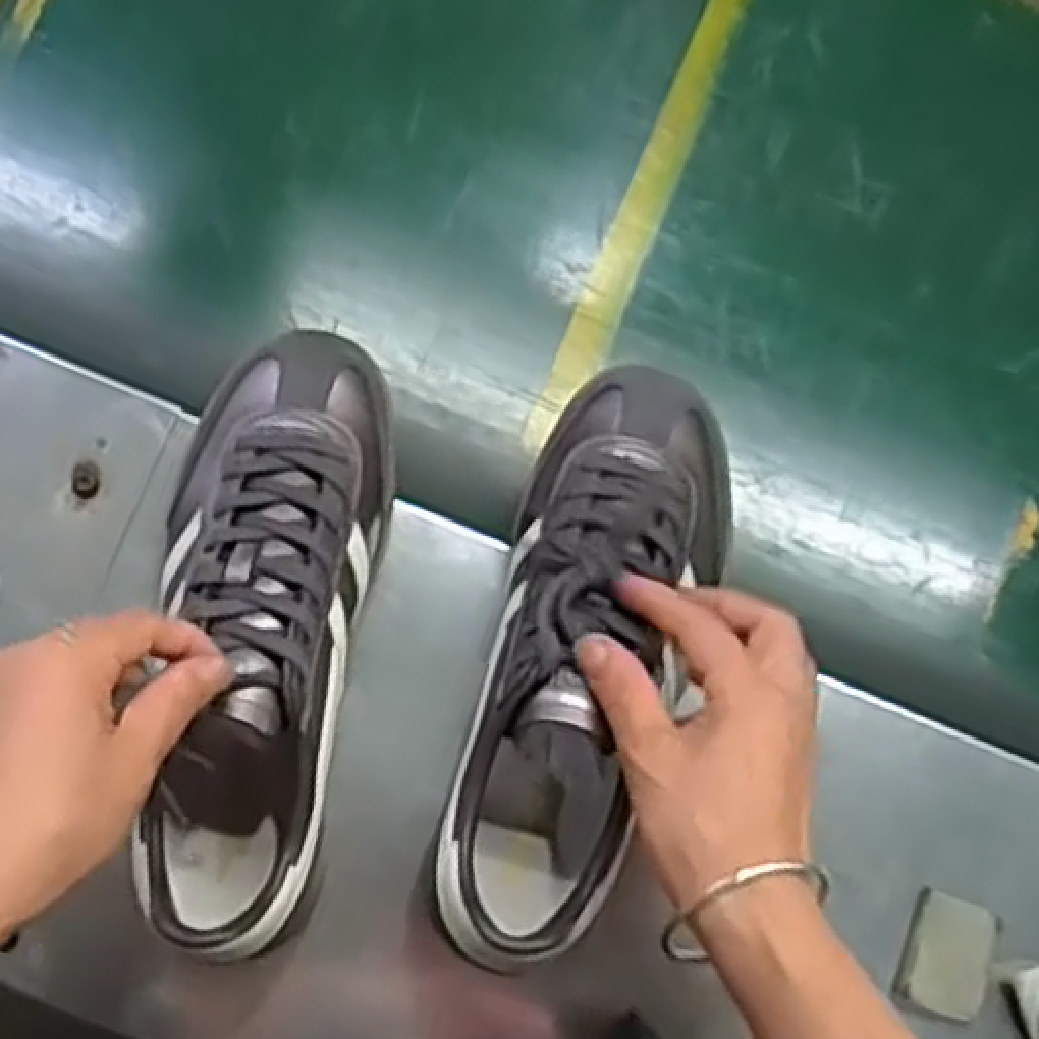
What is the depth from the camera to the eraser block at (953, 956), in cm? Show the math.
Edges: (967, 900), (930, 1018)
True span across the view ≈ 5.6 cm
Span in pixels = √((967 − 930)² + (1018 − 900)²) = 124 px
Focal length ≈ 1300 px
Distance from the camera = focal length × true span / span in pixels = 1300 × 5.6 / 124 = 58.7 cm
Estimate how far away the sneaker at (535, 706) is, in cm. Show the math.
Edges: (664, 371), (512, 970)
True span across the view ≈ 25.7 cm
Span in pixels = √((664 − 512)² + (970 − 371)²) = 618 px
Distance from the camera = focal length × true span / span in pixels = 1300 × 25.7 / 618 = 54.1 cm
